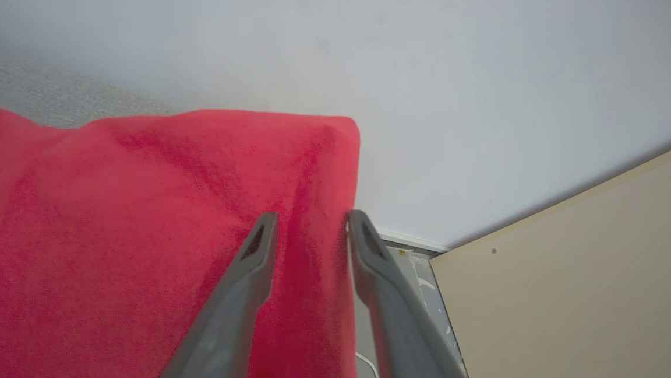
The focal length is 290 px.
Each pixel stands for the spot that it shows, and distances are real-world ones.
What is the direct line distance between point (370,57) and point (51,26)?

32.8 cm

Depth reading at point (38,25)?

26.2 cm

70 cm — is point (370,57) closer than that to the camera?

yes

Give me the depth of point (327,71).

35.2 cm

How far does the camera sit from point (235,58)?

32.3 cm

